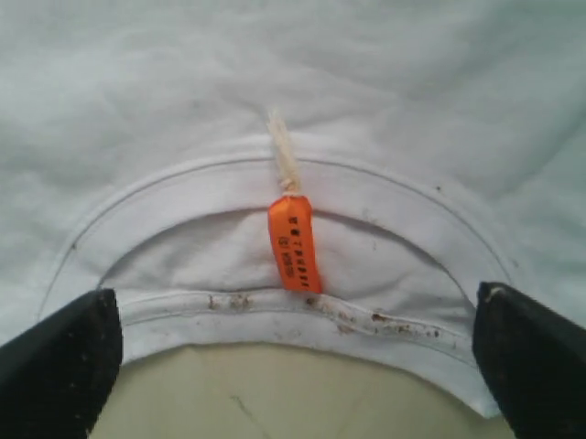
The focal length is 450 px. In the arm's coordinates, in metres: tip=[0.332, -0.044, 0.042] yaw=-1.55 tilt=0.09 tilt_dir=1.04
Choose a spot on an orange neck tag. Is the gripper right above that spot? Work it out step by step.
Orange neck tag: at (289, 212)
Going straight down, the gripper lands at: (305, 257)
Error right in the picture: about -0.005 m
Error up in the picture: about 0.018 m
Picture right, in the arm's axes = (cos(yaw), sin(yaw)) = (cos(-1.55), sin(-1.55)) = (0.021, -1.000)
Picture up, in the arm's axes = (-sin(yaw), cos(yaw)) = (1.000, 0.021)
Move = error right * picture right + error up * picture up = -0.005 * (0.021, -1.000) + 0.018 * (1.000, 0.021) = (0.018, 0.005) m
Target = tip + move = (0.332, -0.044) + (0.018, 0.005) = (0.350, -0.039) m
Distance to move = sqrt(0.018^2 + 0.005^2) = 0.019 m
Lined up (within 0.02 m)? 0.019 < 0.02, so yes
